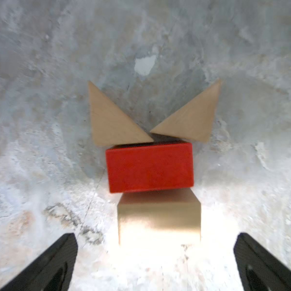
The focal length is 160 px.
Question: The gripper tips — how far from the tan block at [158, 216]?
Answer: The fingertips are 22 mm from the tan block at [158, 216].

Question: how far from the red block at [149, 166] are the gripper tips right now
Answer: Close to 43 mm.

